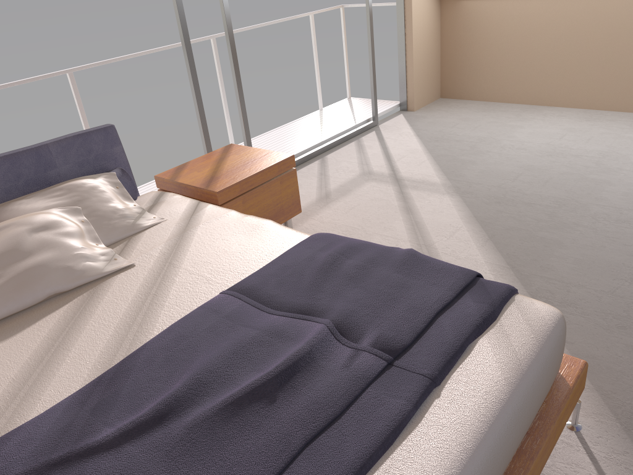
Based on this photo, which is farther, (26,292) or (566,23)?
(566,23)

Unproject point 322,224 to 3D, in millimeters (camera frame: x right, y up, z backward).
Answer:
(40, 90, -3704)

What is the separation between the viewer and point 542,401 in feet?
5.36

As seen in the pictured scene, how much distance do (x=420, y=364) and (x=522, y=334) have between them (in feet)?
1.14

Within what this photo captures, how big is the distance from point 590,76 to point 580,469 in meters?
4.39

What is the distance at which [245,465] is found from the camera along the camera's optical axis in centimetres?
128

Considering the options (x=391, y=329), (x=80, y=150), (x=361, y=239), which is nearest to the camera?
(x=391, y=329)

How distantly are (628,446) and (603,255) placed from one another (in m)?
1.35

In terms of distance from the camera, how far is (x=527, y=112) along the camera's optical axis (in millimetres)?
5437

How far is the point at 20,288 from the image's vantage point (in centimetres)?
201

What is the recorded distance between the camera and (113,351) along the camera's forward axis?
1.76 meters

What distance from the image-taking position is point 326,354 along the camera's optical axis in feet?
5.17

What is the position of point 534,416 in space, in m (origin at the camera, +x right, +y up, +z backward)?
(0.63, -0.52, -1.59)

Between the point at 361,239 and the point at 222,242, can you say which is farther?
the point at 361,239

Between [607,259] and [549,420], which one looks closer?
[549,420]

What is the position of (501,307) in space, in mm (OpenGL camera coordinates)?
(585, -222, -1738)

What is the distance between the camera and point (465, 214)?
142 inches

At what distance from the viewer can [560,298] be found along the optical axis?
2.70 m

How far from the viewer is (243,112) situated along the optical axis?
4.18 meters

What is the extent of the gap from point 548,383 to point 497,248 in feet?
5.35

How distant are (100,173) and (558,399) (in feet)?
7.74

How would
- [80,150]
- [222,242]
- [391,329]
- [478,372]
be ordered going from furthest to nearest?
[80,150] → [222,242] → [391,329] → [478,372]

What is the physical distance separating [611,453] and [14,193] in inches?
106
